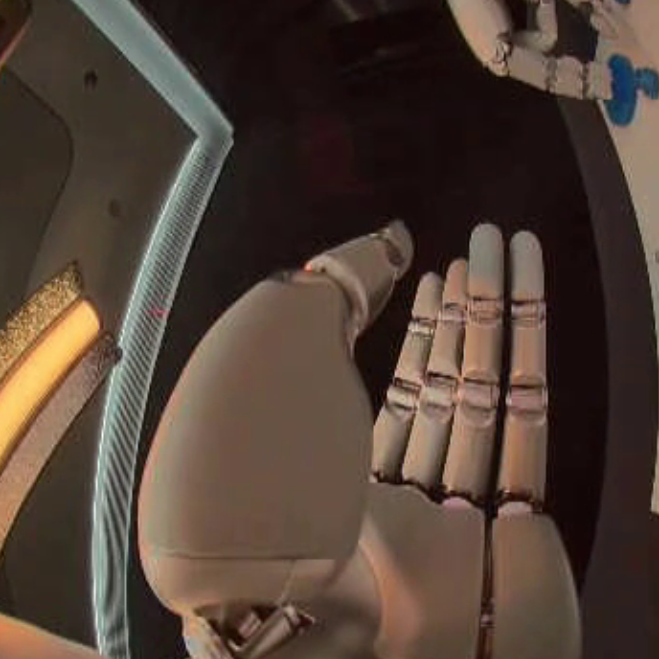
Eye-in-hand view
[request] what is distance of the spot at [426, 127] to the camera
I need it in millimeters. Digits only.
[reply] 827
[request] Work out how far the spot at [144, 391] is from the spot at [426, 127]. I need it in millimeters. Digits only.
[reply] 1692
[request] Which has the lower depth value, the spot at [144, 391] or the spot at [263, 113]?
[reply] spot at [144, 391]
[request] Which one is less deep in the scene, the spot at [188, 215] or the spot at [219, 305]?
[reply] spot at [219, 305]
[request] What is the depth value of the spot at [152, 123] in millimeters? Digits only.
[reply] 1103
[request] Checking: how far is the spot at [299, 148] from my camera right now in millimeters? Digits only.
[reply] 1127
